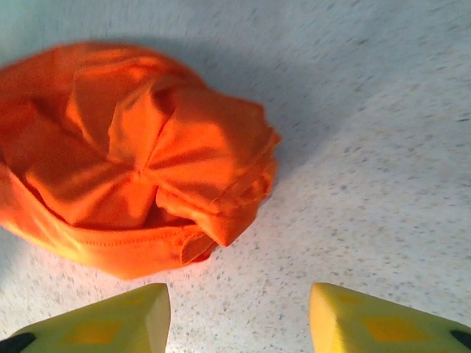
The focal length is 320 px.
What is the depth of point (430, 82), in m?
0.251
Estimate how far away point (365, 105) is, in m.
0.263
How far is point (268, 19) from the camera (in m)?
0.302
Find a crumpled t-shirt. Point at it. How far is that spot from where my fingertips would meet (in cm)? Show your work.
Where the fingertips would meet: pixel (239, 299), depth ≈ 9.3 cm
Crumpled t-shirt: pixel (136, 154), depth ≈ 21.5 cm
Forward = object depth − fingertip depth = 21.5 − 9.3 = 12.2 cm
Right of the fingertips ≈ -6.7 cm
Down from the fingertips ≈ -5.3 cm
Straight-line distance = √(forward² + right² + down²) = √(12.2² + (-6.7)² + (-5.3)²) = 14.9 cm
